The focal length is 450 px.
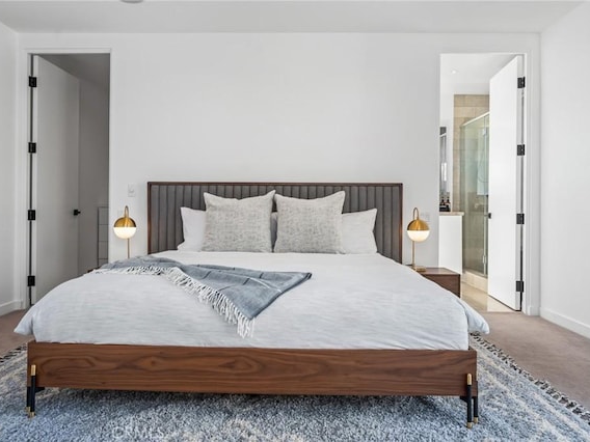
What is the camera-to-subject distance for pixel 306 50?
4152 mm

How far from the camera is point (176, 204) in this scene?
13.3 feet

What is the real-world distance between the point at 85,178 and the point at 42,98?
1.33 meters

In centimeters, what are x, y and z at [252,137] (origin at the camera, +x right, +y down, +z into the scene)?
(-39, -78, 417)

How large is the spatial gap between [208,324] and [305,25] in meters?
3.01

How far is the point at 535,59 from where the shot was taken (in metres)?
4.17

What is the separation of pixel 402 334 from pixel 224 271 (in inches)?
36.4

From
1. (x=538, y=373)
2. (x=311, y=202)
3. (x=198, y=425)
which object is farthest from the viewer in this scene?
(x=311, y=202)

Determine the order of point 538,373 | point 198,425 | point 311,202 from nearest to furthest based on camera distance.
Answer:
point 198,425, point 538,373, point 311,202

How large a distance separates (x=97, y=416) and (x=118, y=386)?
18 centimetres

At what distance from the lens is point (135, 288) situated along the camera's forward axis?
6.69 ft

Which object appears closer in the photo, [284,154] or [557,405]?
[557,405]

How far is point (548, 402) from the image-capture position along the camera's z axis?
2.20 metres

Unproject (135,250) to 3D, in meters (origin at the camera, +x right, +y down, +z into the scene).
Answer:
(-1.49, 0.28, 4.18)

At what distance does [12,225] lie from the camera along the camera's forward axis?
4151 millimetres

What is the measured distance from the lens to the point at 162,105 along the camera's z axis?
417 cm

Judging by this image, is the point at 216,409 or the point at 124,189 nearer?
the point at 216,409

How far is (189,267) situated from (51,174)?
300 cm

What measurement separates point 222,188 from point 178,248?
0.71 m

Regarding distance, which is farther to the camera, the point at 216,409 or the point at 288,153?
the point at 288,153

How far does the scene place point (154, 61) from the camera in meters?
4.17

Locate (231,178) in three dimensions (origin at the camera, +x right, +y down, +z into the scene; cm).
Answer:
(-59, -39, 417)

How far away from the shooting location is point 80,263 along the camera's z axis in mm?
5321
